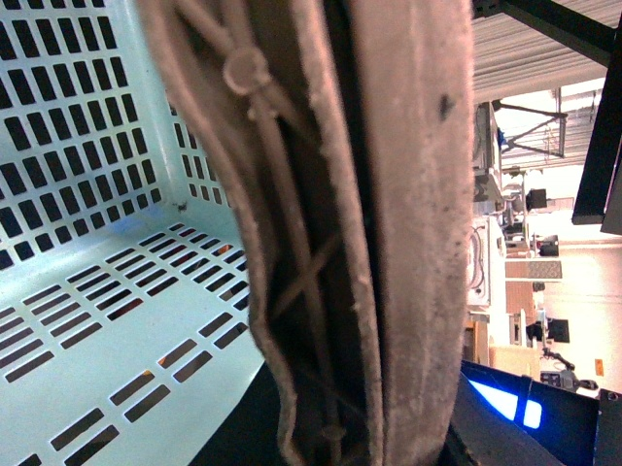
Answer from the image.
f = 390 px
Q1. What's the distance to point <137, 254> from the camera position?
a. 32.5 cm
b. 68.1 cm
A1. a. 32.5 cm

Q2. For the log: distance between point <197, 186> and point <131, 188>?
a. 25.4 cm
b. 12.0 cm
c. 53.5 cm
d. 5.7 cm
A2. d. 5.7 cm

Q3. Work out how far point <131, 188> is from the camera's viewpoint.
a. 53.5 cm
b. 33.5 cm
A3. b. 33.5 cm

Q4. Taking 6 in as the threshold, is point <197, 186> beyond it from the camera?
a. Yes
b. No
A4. a. Yes

